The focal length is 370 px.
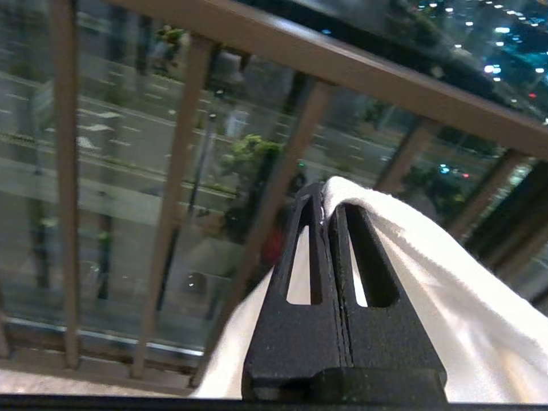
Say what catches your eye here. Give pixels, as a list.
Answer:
- garment (439, 273)

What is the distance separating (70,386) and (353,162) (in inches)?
31.30

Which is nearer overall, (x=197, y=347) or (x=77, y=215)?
(x=77, y=215)

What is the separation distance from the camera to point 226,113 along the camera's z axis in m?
0.456

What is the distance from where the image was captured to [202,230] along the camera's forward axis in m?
0.604

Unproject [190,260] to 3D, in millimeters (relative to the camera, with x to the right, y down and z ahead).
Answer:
(-142, 95, 649)

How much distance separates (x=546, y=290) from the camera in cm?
64.4

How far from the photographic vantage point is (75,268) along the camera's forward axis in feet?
2.173

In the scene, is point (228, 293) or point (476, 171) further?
point (228, 293)

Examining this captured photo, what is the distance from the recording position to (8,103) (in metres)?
0.470

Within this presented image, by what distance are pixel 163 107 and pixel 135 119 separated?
45 mm

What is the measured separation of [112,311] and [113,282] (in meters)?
0.091

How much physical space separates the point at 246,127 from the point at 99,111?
0.180 meters

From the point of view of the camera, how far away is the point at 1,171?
0.546 m

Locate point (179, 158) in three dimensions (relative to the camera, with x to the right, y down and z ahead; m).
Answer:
(-0.127, -0.064, 0.514)

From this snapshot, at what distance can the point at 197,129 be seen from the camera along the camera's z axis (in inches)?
18.83

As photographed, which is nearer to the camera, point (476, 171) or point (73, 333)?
point (476, 171)

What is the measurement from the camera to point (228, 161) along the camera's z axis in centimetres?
51.5
